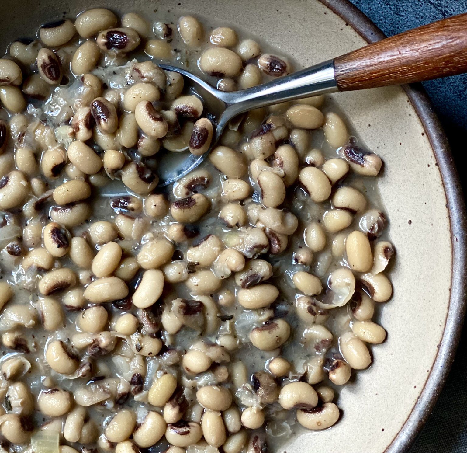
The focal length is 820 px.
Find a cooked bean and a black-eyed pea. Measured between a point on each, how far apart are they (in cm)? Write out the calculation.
Cooked bean: at (118, 40), depth: about 22.2 cm
Black-eyed pea: at (318, 416), depth: about 22.3 cm
Difference in the image plane: about 11.6 cm
Depth difference = 22.3 - 22.2 = 0.1 cm
Straight-line distance = sqrt(difference in the image plane^2 + depth difference^2) = sqrt(11.6^2 + 0.1^2) = 11.6 cm
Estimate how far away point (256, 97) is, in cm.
21.8
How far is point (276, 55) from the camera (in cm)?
23.2
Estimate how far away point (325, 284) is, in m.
0.229
